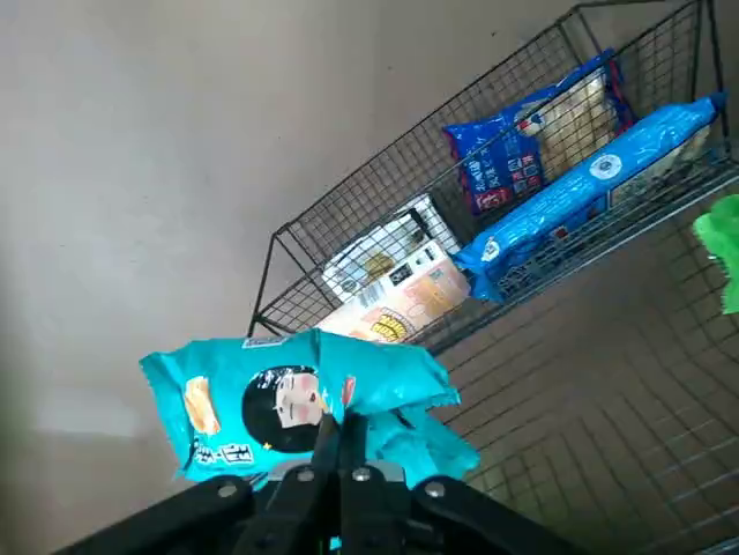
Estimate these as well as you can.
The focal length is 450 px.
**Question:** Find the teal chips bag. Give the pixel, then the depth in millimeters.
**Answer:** 289,399, 163 mm

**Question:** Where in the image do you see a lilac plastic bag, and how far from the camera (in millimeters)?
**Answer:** not found

